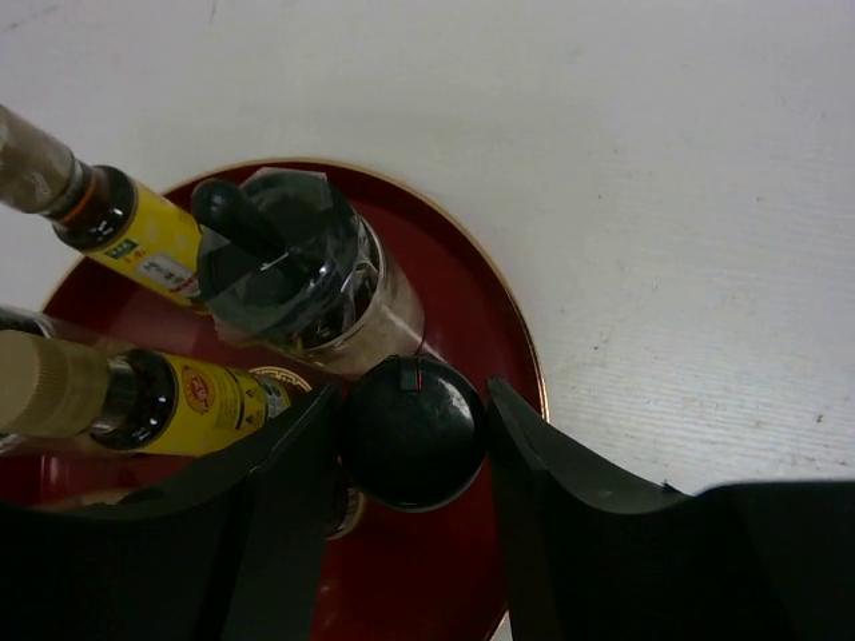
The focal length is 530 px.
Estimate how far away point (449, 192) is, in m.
0.301
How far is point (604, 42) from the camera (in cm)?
30.6
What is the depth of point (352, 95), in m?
0.330
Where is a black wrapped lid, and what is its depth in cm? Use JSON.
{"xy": [289, 262], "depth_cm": 17.7}
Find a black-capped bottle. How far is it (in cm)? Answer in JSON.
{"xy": [412, 430], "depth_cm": 13.9}
